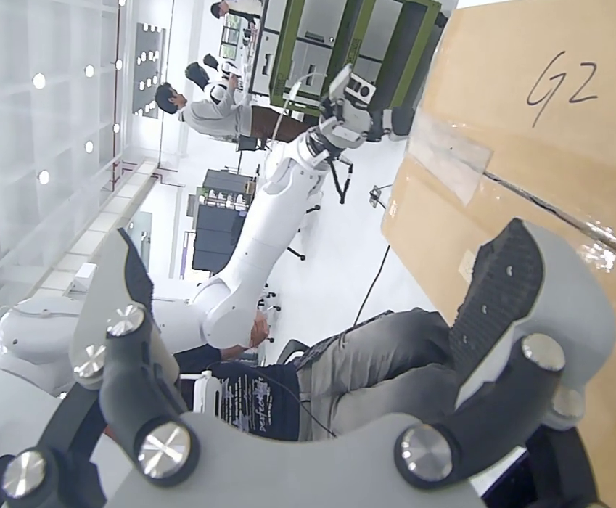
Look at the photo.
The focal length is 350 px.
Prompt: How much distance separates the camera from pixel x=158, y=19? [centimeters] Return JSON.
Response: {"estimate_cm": 550.8}

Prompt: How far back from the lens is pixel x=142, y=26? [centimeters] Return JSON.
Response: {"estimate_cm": 551.5}

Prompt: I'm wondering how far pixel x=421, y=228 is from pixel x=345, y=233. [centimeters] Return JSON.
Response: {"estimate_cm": 227.7}

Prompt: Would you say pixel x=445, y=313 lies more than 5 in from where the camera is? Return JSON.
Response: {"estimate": true}

